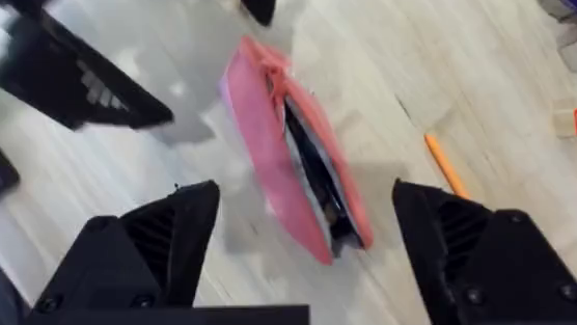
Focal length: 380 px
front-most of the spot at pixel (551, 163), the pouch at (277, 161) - the pouch at (277, 161)
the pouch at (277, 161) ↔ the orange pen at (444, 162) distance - 7.4 in
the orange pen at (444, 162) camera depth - 16.1 in
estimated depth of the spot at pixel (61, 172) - 16.0 in
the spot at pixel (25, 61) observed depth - 8.4 in
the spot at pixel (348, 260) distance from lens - 16.3 in
